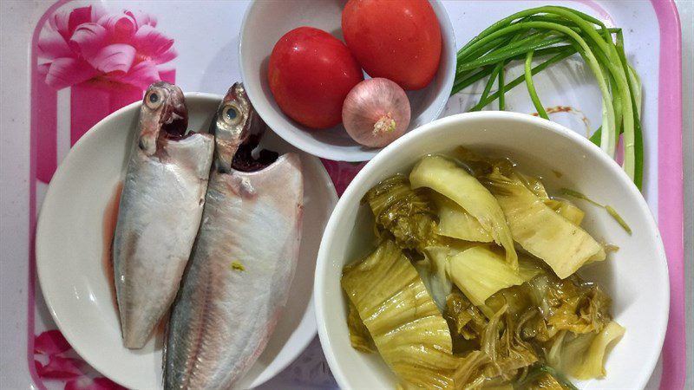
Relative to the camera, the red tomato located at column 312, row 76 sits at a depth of 22 in.
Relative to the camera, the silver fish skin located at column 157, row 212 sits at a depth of 22 in.
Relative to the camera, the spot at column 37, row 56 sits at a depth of 24 in.
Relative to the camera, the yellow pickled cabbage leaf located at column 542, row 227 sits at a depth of 20 in.
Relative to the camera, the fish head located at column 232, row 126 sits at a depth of 22 in.
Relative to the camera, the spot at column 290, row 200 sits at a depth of 22 in.
